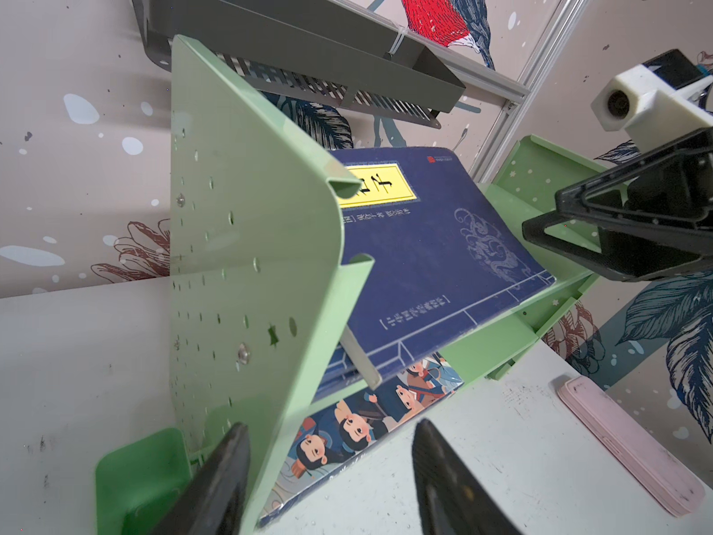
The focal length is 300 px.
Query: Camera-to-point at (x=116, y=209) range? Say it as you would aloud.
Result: Four hundred six millimetres.
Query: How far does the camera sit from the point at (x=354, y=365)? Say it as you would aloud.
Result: One hundred twenty-seven millimetres.
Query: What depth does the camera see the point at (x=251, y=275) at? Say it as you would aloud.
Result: One hundred sixteen millimetres.
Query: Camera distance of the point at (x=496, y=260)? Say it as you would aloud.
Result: Two hundred eight millimetres.
